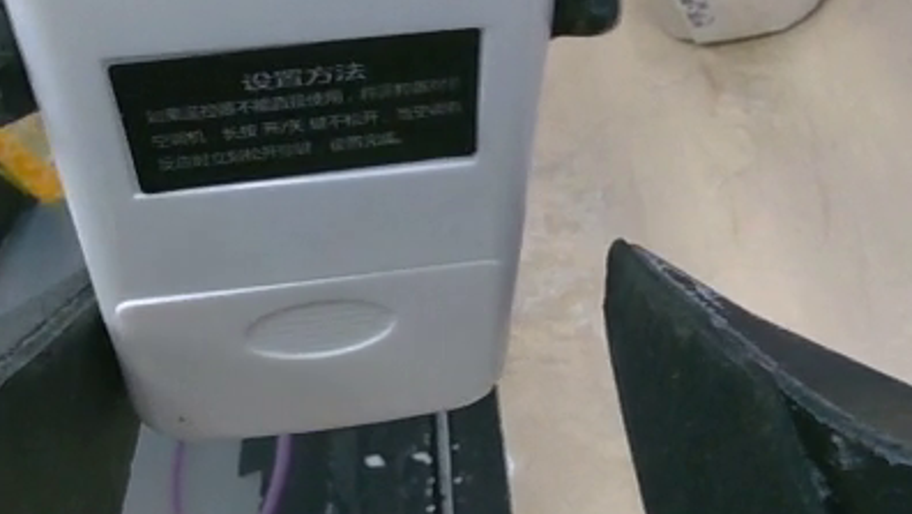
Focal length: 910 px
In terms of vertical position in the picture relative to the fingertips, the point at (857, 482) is further down.
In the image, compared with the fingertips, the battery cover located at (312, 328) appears lower.
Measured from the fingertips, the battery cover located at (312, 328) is 36 millimetres away.
